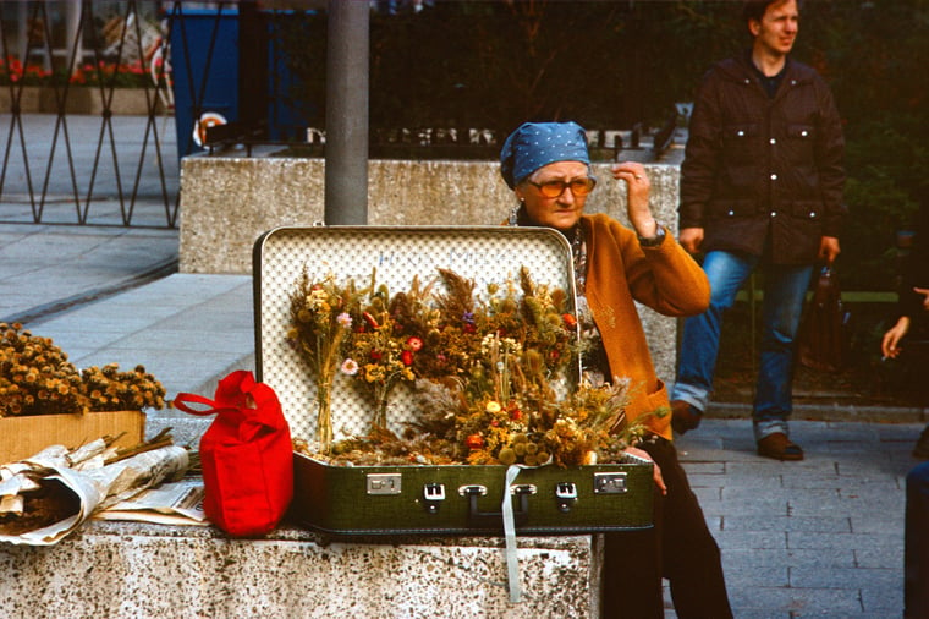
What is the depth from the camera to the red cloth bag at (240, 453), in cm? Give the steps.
Edge pixels: (220, 379), (265, 534)
Actual span across the view ≈ 33.1 cm
Apparent span = sqrt((265 - 220)^2 + (534 - 379)^2) = 161 px
Focal length ≈ 2710 px
Depth = focal length * actual span / apparent span = 2710 * 33.1 / 161 = 557.1 cm
